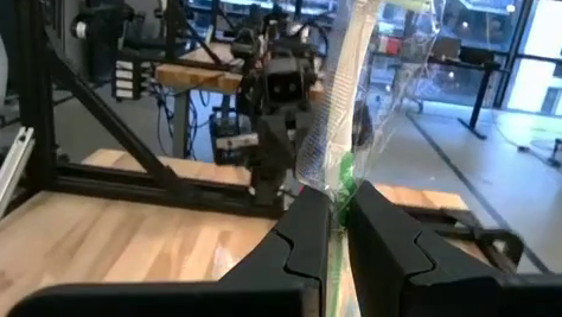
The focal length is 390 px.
Prompt: Answer this for the image: the surface at column 390, row 236 closer to the camera than the surface at column 549, row 61? Return a boolean.
Response: True

Prompt: Answer this for the image: the surface at column 523, row 43 closer to the camera than the surface at column 275, row 240? Return a boolean.
Response: False

Prompt: Answer this for the image: the surface at column 422, row 216 closer to the camera than the surface at column 503, row 84? Return a boolean.
Response: True

Prompt: What's the depth of the surface at column 140, row 78 in this frame? Use m.
Response: It's 1.73 m away.

